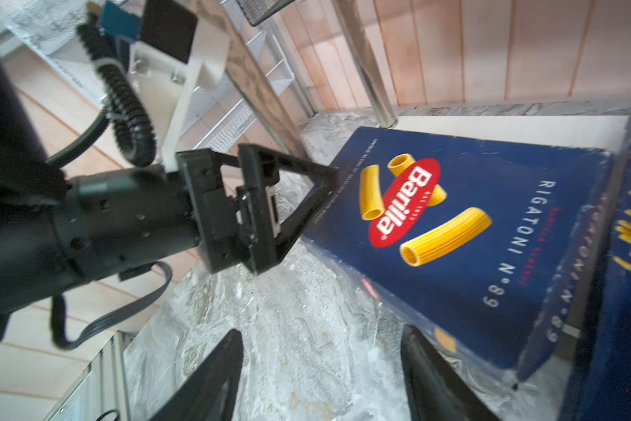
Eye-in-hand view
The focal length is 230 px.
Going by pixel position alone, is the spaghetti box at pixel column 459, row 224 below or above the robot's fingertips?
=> Above.
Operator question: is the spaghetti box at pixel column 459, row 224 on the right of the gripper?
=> Yep.
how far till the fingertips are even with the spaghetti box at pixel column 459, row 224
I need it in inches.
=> 3.0 inches.
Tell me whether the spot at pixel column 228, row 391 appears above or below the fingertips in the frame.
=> Below.
